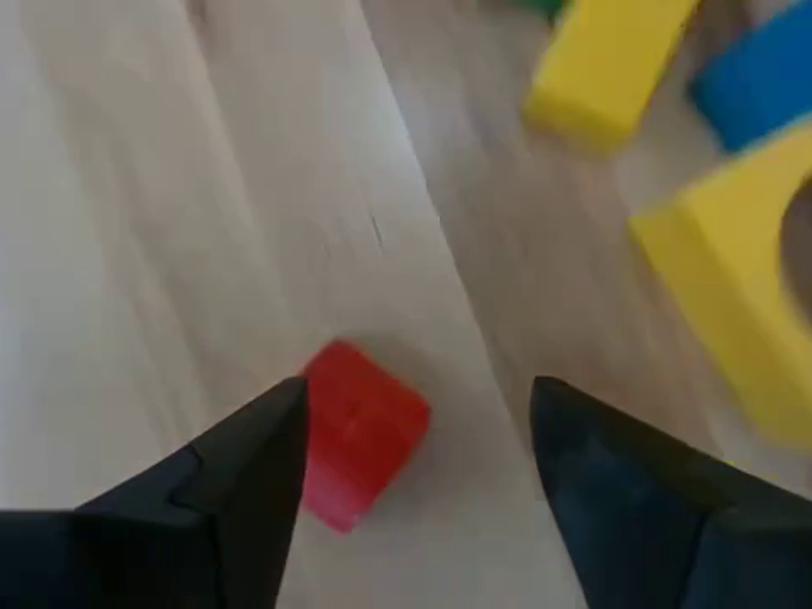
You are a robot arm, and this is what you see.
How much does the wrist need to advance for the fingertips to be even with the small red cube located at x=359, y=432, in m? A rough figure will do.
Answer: 0.01 meters along the approach axis.
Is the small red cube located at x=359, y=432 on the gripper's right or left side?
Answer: It's left for the small red cube located at x=359, y=432.
